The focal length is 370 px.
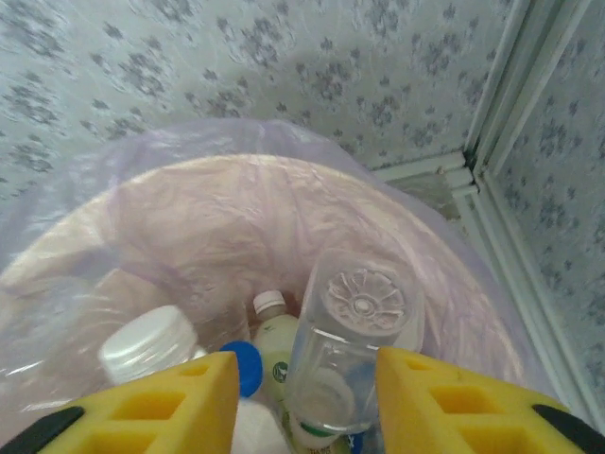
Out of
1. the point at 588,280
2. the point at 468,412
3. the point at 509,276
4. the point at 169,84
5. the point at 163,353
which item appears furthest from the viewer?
the point at 509,276

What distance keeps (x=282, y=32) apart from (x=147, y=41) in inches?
4.60

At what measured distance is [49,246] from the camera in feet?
0.599

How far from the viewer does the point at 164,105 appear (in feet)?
1.248

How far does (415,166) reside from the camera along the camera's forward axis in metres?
0.528

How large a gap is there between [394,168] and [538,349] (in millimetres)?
287

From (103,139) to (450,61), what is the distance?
15.24 inches

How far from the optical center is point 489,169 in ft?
1.720

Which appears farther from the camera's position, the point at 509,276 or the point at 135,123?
the point at 509,276

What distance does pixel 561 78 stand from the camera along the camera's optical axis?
355mm

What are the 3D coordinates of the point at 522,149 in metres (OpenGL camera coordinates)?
(0.268, 0.095, -0.450)

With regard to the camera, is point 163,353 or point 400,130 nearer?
point 163,353

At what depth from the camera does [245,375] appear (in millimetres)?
217

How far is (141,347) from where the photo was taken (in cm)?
15.9

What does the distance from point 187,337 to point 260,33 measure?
27.2 centimetres

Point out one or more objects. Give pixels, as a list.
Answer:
- clear bottle [354,322]
- pink liner [236,218]

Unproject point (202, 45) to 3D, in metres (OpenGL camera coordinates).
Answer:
(-0.091, 0.163, -0.329)

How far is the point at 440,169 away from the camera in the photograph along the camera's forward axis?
52.0 centimetres
